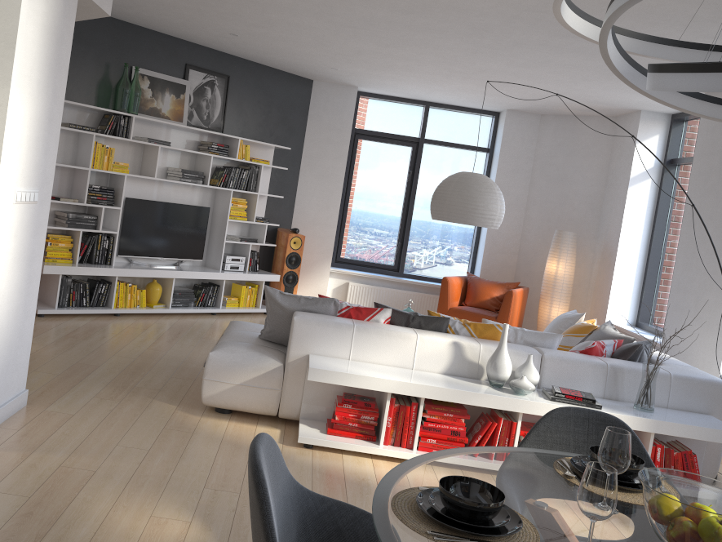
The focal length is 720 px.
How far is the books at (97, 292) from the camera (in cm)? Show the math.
Opposite edges: (99, 279), (98, 307)
Physical size ≈ 27.8 cm
Size in pixels = √((99 - 98)² + (307 - 279)²) = 28 px
Depth = focal length · physical size / size in pixels = 720 · 27.8 / 28 = 714.9 cm
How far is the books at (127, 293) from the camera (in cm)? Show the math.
Opposite edges: (127, 282), (126, 308)
Physical size ≈ 26.4 cm
Size in pixels = √((127 - 126)² + (308 - 282)²) = 26 px
Depth = focal length · physical size / size in pixels = 720 · 26.4 / 26 = 731.1 cm
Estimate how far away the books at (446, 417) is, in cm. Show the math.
Opposite edges: (422, 414), (464, 420)
Physical size ≈ 26.5 cm
Size in pixels = √((464 - 422)² + (420 - 414)²) = 42 px
Depth = focal length · physical size / size in pixels = 720 · 26.5 / 42 = 454.3 cm
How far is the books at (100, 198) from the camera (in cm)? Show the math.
Opposite edges: (87, 198), (114, 201)
Physical size ≈ 27.7 cm
Size in pixels = √((114 - 87)² + (201 - 198)²) = 27 px
Depth = focal length · physical size / size in pixels = 720 · 27.7 / 27 = 738.7 cm
